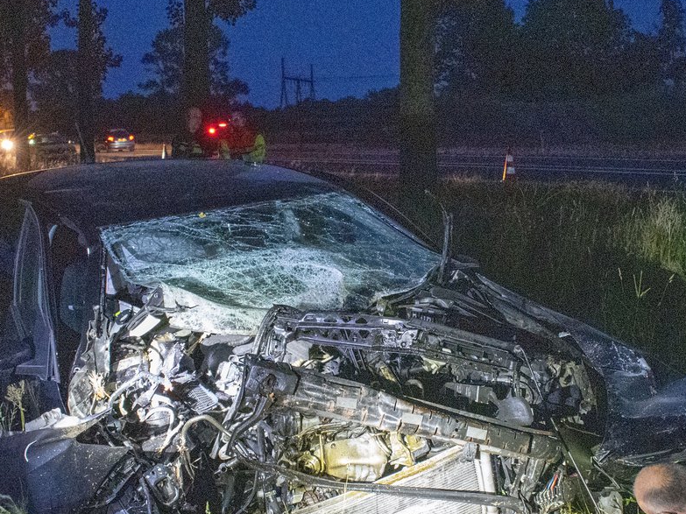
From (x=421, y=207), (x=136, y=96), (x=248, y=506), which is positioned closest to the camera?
(x=248, y=506)

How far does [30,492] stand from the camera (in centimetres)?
355

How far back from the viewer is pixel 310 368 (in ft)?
11.3

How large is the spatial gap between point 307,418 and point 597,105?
36.2 meters

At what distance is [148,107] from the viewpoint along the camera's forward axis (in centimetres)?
5532

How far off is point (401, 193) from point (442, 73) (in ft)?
139

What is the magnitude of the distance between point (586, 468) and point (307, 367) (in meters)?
1.04

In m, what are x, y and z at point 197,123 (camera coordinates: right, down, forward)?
(-2.46, -2.25, 16.66)

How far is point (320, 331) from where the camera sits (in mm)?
3573

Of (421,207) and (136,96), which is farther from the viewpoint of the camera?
(136,96)

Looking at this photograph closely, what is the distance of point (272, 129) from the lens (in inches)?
1671

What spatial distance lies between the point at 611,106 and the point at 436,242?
33.7 metres

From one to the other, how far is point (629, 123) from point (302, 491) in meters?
32.9

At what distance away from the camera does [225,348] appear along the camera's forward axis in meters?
3.65

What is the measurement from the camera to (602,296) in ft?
22.0

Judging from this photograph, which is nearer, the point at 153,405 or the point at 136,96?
the point at 153,405

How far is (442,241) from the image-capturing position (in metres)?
5.22

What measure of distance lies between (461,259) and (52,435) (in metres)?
2.13

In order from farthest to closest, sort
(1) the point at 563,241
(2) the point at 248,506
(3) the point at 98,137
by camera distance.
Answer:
(3) the point at 98,137
(1) the point at 563,241
(2) the point at 248,506

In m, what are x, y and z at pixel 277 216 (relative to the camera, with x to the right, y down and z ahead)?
(-0.33, -0.20, 4.86)

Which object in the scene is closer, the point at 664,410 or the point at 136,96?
the point at 664,410

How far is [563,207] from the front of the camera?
10.1 meters

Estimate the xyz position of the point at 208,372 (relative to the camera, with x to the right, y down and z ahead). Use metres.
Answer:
(-0.50, 0.43, 3.58)
